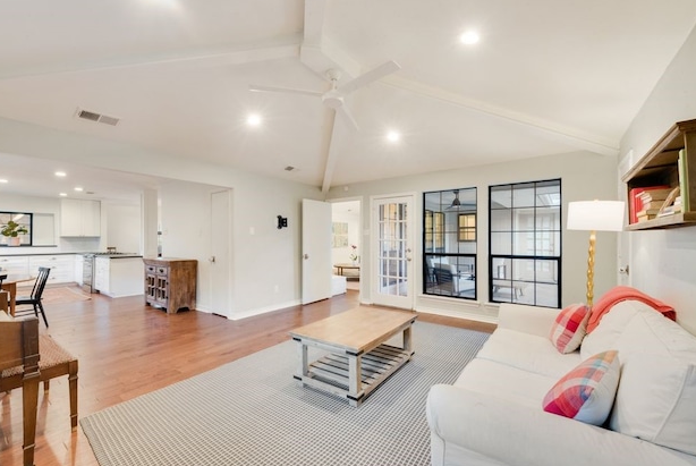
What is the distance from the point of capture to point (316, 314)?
4948 mm

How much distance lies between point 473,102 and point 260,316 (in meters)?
4.09

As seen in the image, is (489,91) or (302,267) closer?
(489,91)

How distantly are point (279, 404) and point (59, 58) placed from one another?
9.96ft

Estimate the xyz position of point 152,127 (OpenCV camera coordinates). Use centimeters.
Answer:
(-213, -115, 332)

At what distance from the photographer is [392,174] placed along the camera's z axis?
524 centimetres

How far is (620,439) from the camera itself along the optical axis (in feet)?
3.40

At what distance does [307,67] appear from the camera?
272 centimetres

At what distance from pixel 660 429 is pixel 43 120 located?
4.68 meters

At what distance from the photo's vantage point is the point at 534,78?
2.44m

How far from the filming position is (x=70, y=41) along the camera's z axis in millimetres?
2090

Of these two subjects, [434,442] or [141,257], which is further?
[141,257]

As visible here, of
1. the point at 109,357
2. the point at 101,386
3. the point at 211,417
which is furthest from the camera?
the point at 109,357

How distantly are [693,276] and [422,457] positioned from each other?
1.76m

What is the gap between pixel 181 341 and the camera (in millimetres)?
3631

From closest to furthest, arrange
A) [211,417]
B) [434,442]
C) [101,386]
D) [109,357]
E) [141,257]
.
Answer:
[434,442]
[211,417]
[101,386]
[109,357]
[141,257]

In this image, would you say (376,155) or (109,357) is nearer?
(109,357)

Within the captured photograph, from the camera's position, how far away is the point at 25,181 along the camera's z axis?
5.79 meters

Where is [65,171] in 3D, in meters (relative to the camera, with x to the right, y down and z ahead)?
(-4.41, -0.96, 4.76)

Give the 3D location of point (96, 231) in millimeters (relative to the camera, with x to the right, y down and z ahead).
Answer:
(-6814, -34, 8286)

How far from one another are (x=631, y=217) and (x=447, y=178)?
9.24ft

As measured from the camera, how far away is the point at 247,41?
2356mm

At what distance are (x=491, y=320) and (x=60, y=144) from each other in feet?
18.2
